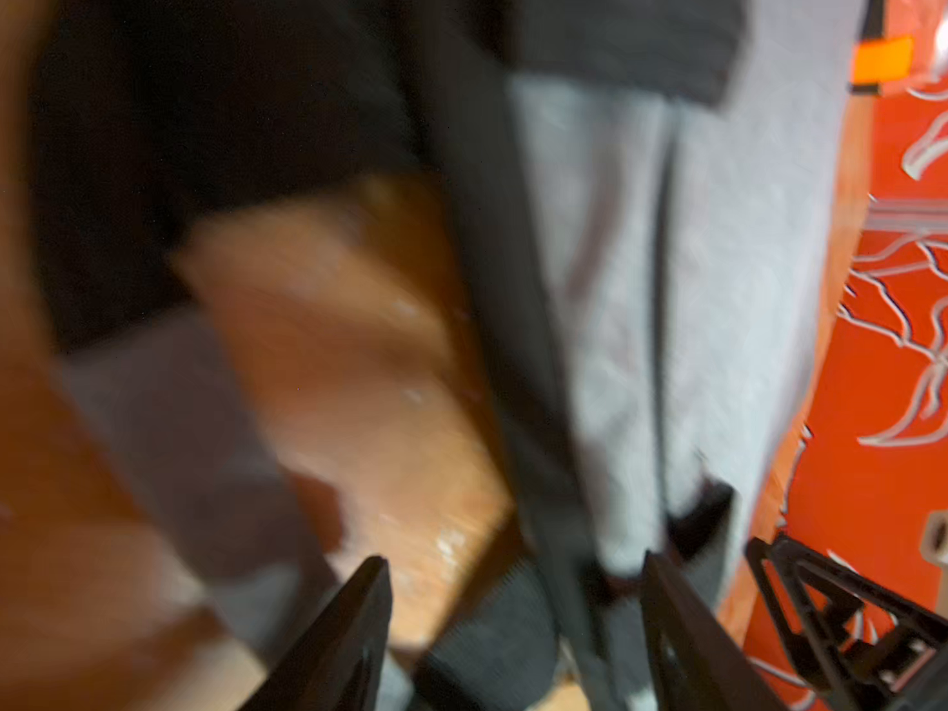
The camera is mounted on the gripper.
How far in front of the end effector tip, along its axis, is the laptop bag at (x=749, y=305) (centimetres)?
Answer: 7.1
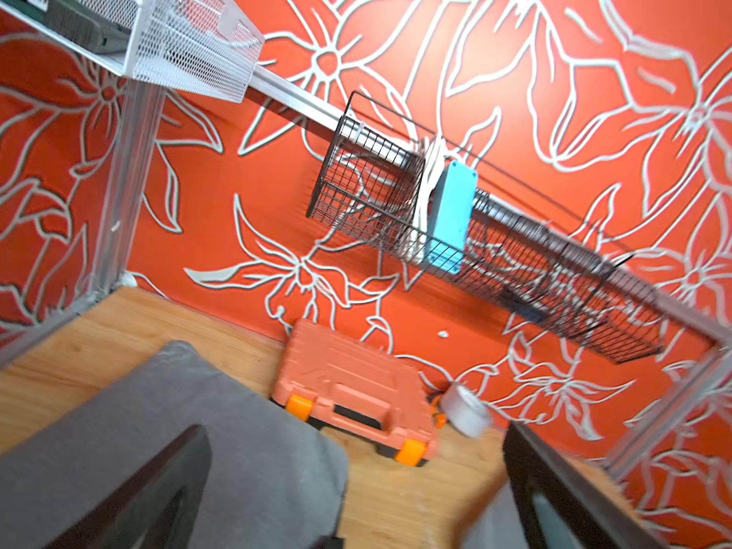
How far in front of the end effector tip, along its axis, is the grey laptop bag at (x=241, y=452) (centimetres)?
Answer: 16.3
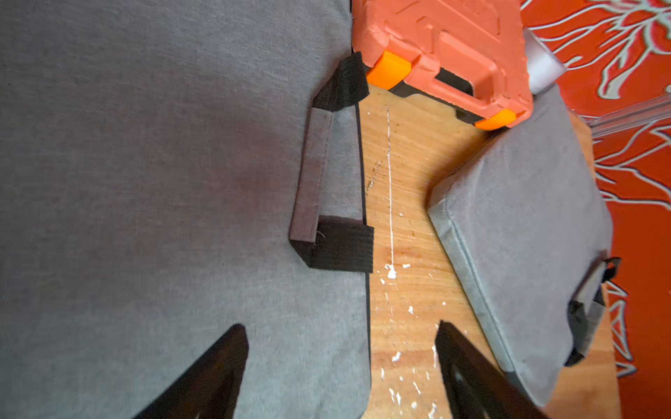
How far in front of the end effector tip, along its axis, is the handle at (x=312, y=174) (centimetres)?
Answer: 10.9
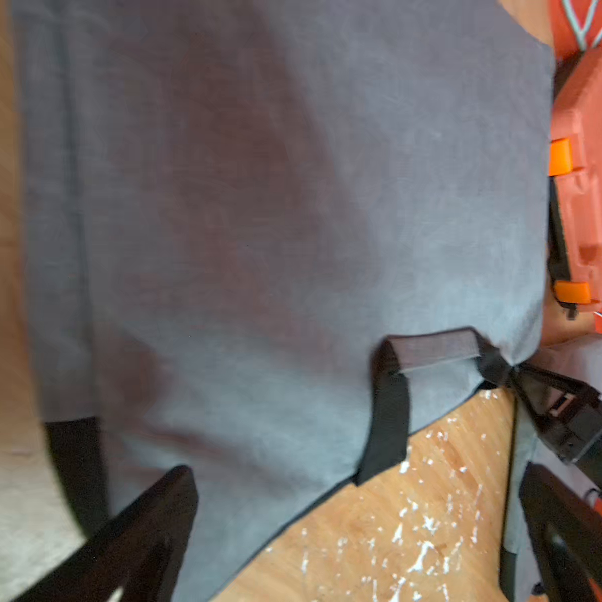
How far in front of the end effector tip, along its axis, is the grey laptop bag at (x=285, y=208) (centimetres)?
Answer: 7.6
